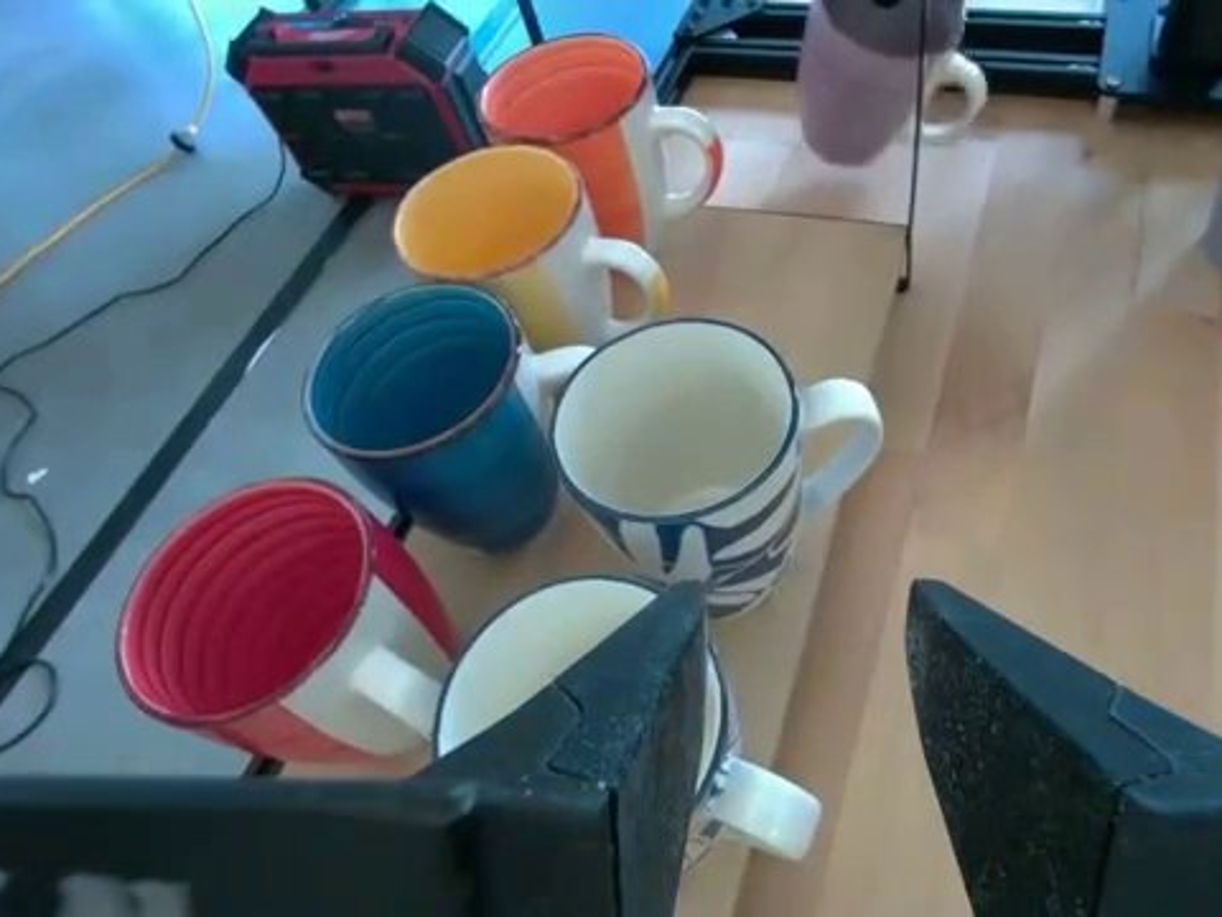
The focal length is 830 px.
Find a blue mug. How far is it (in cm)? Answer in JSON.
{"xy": [428, 380], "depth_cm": 35.7}
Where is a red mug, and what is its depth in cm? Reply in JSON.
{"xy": [288, 645], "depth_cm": 31.8}
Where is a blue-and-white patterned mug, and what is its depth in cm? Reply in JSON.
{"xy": [688, 416], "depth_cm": 30.0}
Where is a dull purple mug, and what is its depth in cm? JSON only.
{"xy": [859, 49], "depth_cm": 43.7}
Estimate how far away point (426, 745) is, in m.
0.327
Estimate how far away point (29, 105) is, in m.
2.561
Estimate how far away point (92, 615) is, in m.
1.492
